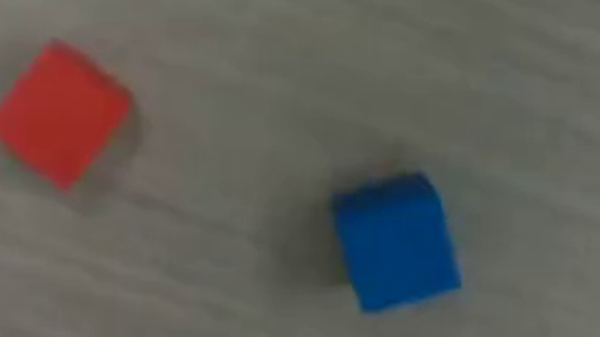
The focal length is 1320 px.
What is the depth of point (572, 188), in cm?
34.4
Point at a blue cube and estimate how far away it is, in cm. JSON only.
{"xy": [390, 222], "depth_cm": 31.7}
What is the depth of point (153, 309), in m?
0.345
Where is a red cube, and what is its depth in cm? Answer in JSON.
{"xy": [66, 107], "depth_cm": 31.2}
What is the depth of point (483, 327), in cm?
34.8
